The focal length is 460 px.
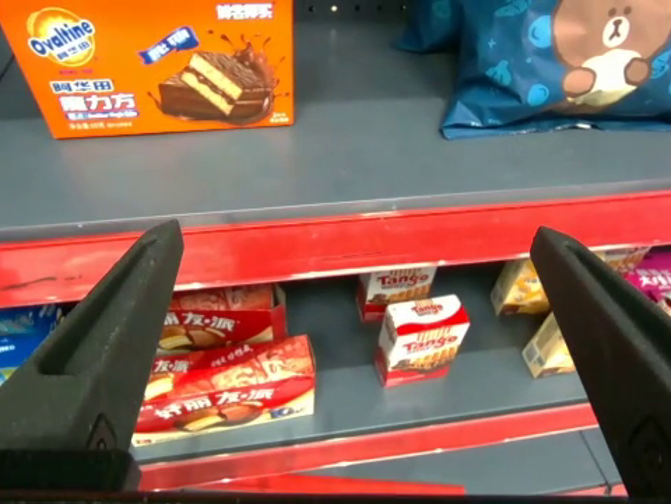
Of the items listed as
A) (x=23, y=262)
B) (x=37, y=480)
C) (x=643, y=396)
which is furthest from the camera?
(x=23, y=262)

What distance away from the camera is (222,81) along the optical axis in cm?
33.9

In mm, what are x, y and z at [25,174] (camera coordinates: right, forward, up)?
(-215, 311, 54)

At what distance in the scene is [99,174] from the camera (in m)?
0.316

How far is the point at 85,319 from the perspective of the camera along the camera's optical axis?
8.6 cm

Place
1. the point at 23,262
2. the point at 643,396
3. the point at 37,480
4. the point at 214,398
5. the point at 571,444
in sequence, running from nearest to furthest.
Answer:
the point at 37,480 < the point at 643,396 < the point at 23,262 < the point at 214,398 < the point at 571,444

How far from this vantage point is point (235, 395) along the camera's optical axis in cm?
56.2

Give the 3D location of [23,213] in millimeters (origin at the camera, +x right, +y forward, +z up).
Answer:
(-198, 284, 24)

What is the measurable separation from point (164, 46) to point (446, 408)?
1.901 ft

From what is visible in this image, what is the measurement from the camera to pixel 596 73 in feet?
1.083

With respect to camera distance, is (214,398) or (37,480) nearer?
(37,480)

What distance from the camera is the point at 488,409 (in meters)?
0.663

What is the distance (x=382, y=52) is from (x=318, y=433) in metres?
0.489

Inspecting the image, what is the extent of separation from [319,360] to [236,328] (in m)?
0.138

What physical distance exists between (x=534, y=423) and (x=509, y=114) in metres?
0.499

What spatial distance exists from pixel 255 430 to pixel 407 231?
43.9cm

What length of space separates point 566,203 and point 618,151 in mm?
80

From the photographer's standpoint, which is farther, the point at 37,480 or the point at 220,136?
the point at 220,136

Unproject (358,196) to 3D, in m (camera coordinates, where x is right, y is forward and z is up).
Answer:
(0.015, 0.311, 0.037)

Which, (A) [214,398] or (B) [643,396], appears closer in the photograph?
(B) [643,396]

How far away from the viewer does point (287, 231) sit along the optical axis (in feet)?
0.970

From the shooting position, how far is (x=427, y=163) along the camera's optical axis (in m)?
0.341

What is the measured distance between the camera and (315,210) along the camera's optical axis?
305mm
